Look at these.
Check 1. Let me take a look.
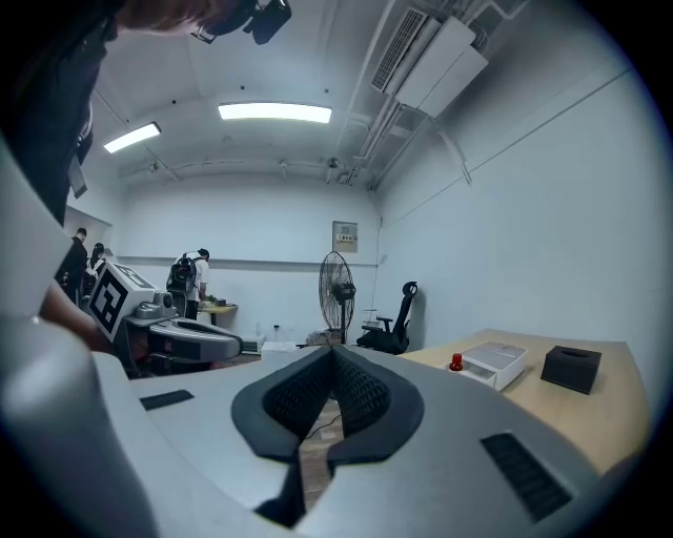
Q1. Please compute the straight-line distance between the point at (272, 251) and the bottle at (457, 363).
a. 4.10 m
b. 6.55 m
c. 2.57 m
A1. c.

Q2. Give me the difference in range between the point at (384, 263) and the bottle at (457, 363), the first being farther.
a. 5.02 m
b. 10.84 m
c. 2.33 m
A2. c.

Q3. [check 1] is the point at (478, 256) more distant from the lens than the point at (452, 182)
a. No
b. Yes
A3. a.

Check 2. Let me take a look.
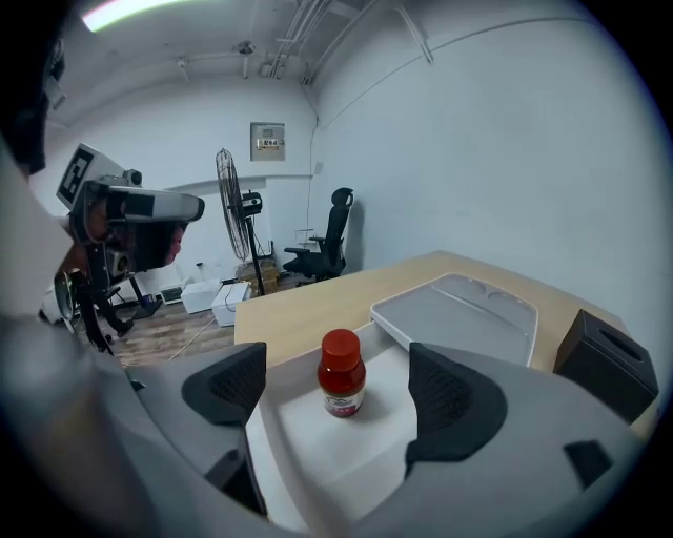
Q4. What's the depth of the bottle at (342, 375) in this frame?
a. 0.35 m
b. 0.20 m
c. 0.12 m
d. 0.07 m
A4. c.

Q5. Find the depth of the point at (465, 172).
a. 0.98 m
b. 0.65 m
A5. b.

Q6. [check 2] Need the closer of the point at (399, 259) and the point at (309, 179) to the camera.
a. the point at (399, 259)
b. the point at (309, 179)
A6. a.

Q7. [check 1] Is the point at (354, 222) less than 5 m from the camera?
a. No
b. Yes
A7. b.

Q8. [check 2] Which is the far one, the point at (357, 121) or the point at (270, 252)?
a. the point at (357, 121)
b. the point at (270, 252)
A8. b.

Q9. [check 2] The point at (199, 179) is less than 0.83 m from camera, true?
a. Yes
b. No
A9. b.

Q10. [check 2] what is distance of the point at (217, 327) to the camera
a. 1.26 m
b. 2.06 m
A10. a.

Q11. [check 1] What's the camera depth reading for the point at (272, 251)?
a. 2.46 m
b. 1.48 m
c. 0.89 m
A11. a.

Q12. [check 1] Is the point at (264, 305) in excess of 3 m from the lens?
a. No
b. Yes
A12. a.

